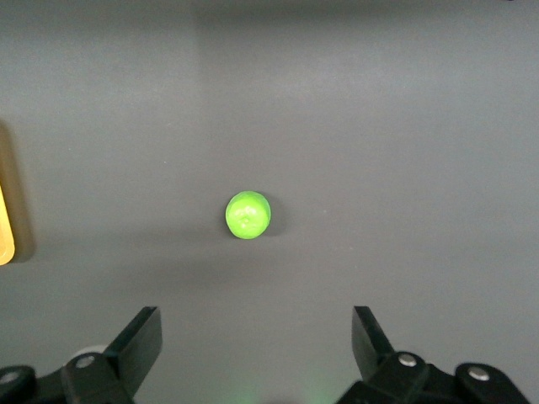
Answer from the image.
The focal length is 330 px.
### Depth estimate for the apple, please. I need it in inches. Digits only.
20.6

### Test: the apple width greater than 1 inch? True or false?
True.

